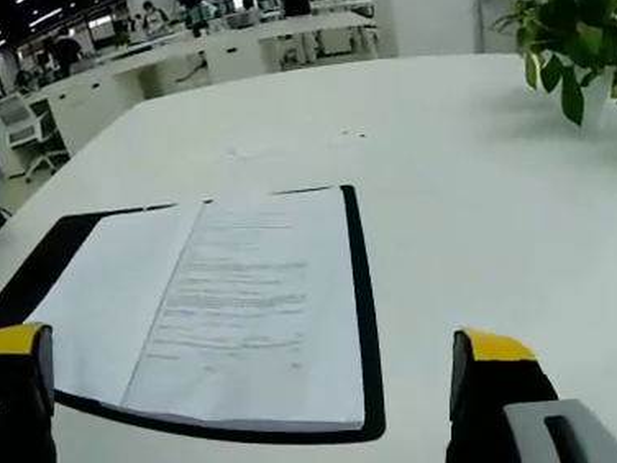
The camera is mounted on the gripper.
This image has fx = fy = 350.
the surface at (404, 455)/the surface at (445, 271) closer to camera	the surface at (404, 455)
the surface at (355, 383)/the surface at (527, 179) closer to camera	the surface at (355, 383)
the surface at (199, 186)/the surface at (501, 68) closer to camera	the surface at (199, 186)
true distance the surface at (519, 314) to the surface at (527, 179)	23.2 cm
